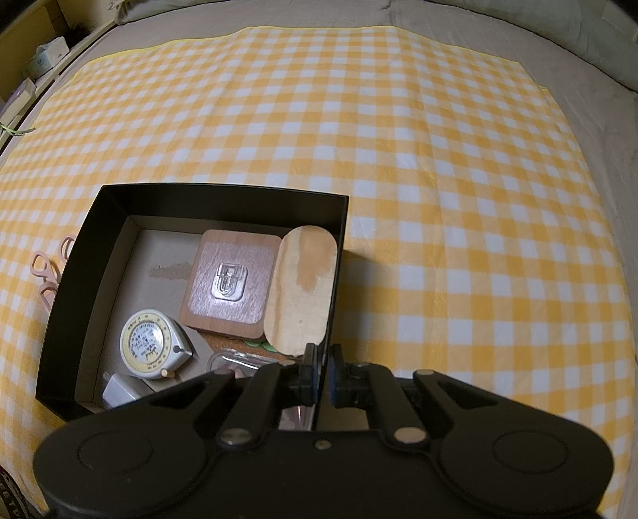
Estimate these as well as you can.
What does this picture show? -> A black gripper reaches toward an open box of small items, which sits on a checked cloth with pink-handled scissors beside it.
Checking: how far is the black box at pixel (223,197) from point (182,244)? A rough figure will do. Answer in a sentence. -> I get 8 cm.
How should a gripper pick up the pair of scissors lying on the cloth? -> By the pink handles
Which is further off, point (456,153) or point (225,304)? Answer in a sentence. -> The farther one is point (456,153).
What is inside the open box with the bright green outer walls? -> The open box has black walls, not green, and it holds several small items, including a brown square case and a pale wooden oval piece.
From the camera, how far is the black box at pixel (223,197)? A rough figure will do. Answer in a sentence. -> The depth is 19 cm.
